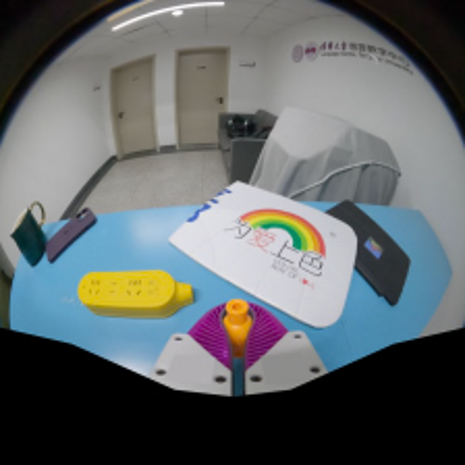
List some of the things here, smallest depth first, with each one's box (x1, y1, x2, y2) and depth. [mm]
1. yellow power strip: [77, 270, 193, 318]; 189 mm
2. white rainbow print bag: [170, 183, 357, 328]; 258 mm
3. gray fabric cover: [249, 108, 401, 206]; 566 mm
4. dark gray sofa: [218, 110, 276, 183]; 1434 mm
5. beige door: [176, 50, 228, 145]; 2417 mm

